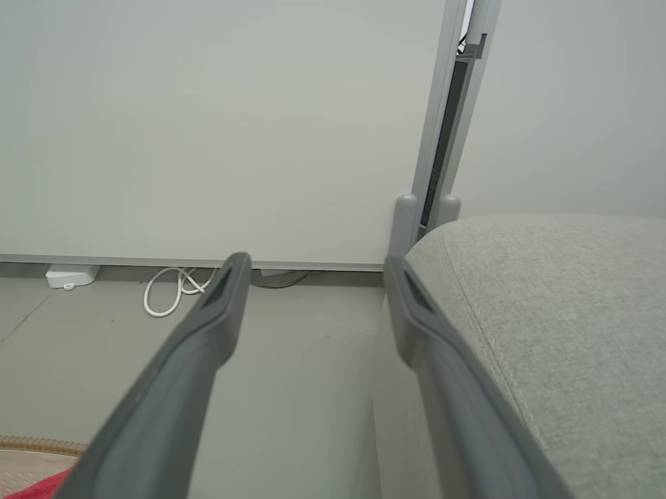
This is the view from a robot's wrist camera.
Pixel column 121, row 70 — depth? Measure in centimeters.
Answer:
It's about 49.7 cm away.
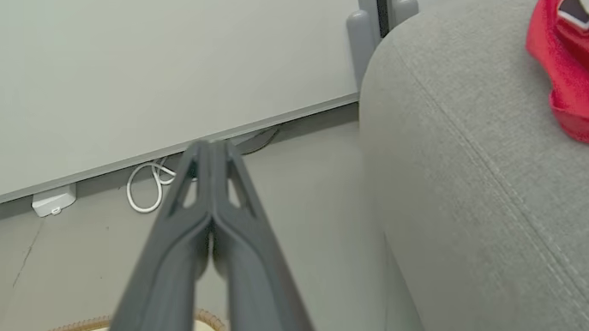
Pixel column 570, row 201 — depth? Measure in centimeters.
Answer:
It's about 24.5 cm away.
